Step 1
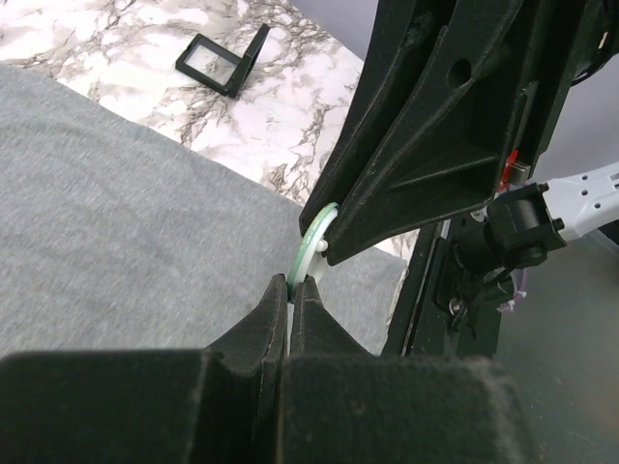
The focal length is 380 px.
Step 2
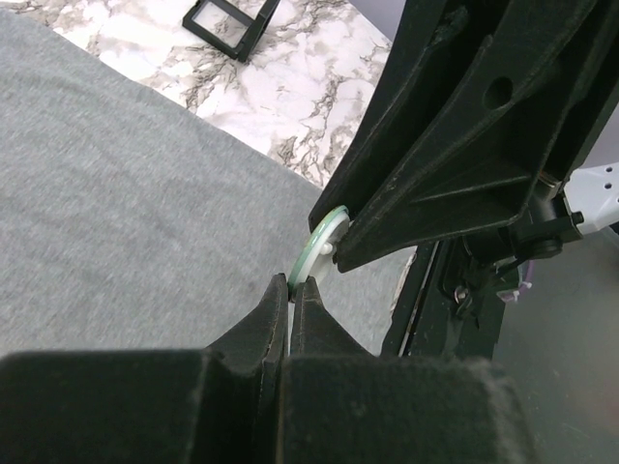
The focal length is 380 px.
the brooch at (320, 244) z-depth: 5.3 in.
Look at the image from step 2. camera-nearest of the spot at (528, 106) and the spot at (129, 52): The spot at (528, 106).
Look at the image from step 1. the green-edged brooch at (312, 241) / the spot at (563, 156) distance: 28.9 in.
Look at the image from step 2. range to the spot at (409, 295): 18.1 in.
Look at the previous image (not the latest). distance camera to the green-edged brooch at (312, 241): 5.4 in.
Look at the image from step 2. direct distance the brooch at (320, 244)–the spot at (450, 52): 3.2 in.
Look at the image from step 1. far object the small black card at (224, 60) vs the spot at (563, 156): The spot at (563, 156).
